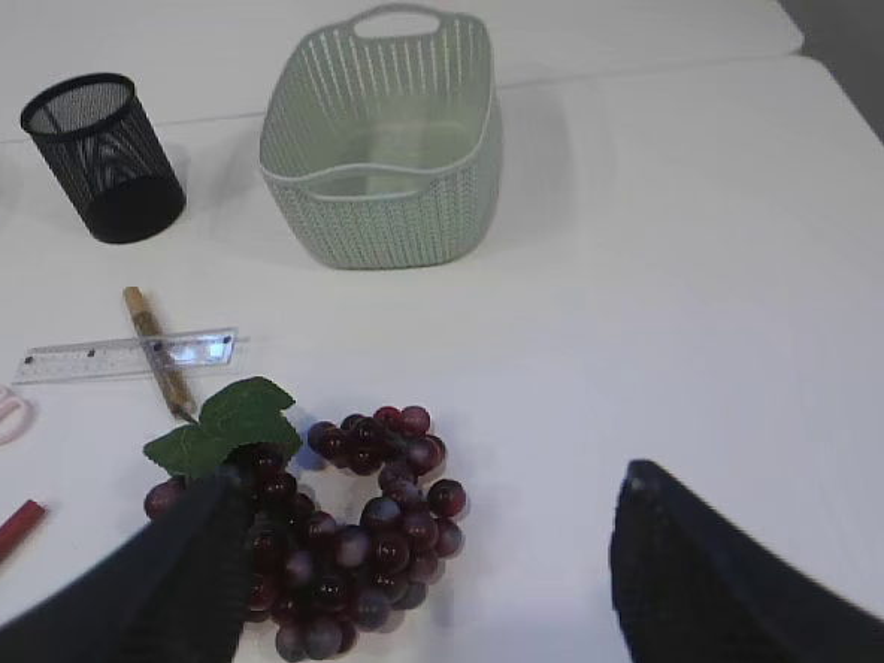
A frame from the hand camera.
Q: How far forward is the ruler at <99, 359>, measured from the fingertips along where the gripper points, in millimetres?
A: approximately 340mm
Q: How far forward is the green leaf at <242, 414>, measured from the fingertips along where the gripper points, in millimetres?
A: approximately 214mm
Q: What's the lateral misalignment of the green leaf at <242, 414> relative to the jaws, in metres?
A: 0.087m left
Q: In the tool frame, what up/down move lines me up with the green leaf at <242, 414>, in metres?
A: 0.114m down
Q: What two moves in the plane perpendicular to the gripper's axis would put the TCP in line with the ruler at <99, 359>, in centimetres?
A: 21.0cm left and 14.5cm down
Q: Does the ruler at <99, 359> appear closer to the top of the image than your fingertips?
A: yes
